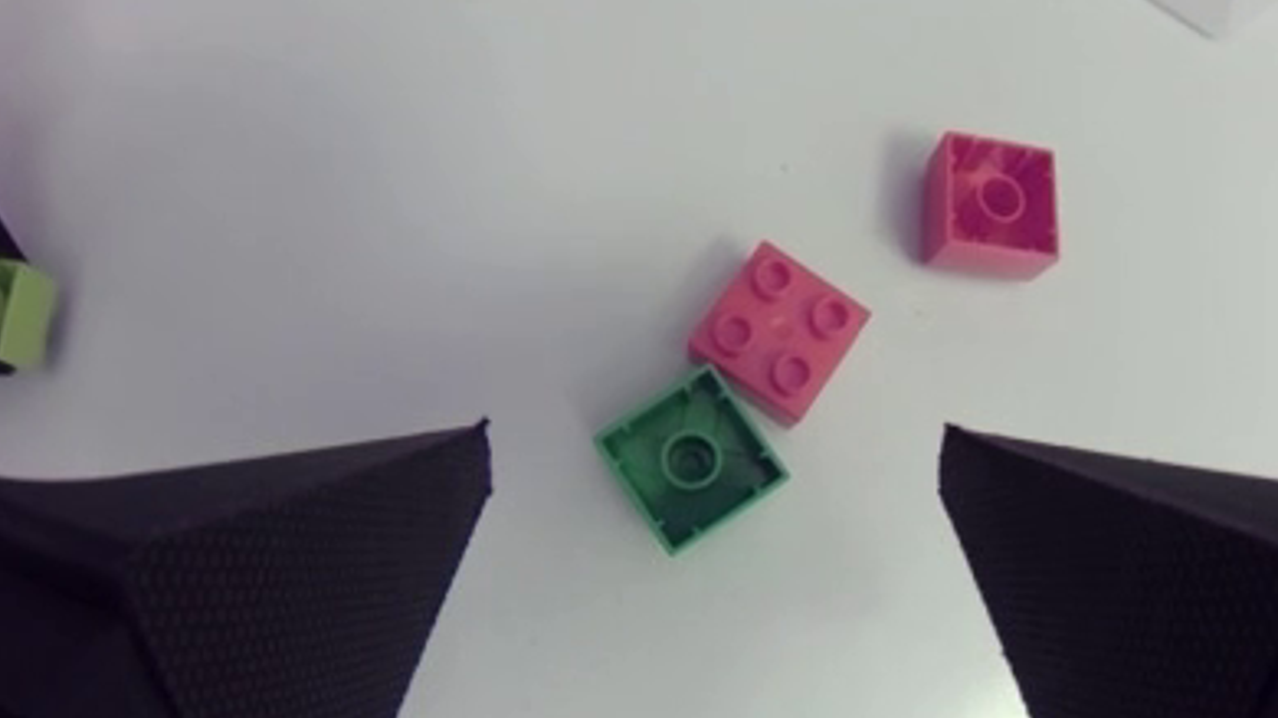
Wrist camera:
> Discarding the one that sits higher in the picture, which of the dark green duplo brick at [683, 450] or the studs-up red brick at [778, 329] is kept?
the dark green duplo brick
> Sweeping a ruler's edge bottom-to-top across the picture, which object does it meet first, the dark green duplo brick at [683, 450] or the studs-up red brick at [778, 329]?
the dark green duplo brick
